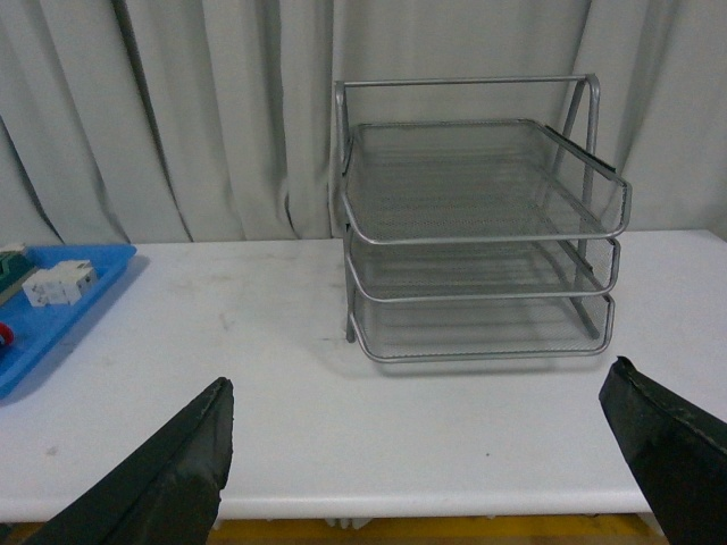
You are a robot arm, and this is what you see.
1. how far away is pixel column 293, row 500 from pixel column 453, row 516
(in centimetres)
13.0 cm.
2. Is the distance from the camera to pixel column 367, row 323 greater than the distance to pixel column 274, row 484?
Yep.
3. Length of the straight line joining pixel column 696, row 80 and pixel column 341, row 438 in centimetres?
64.0 cm.
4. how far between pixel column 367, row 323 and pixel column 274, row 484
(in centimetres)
22.8 cm.
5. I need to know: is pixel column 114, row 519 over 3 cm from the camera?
Yep.
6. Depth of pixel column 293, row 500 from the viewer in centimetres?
36.5 cm.
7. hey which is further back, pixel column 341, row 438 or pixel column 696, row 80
Pixel column 696, row 80.
